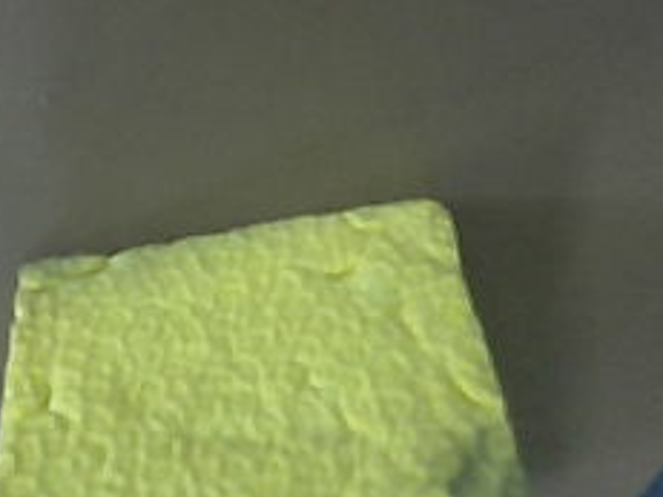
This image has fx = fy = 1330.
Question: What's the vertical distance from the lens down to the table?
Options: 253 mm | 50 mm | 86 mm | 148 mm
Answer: 148 mm

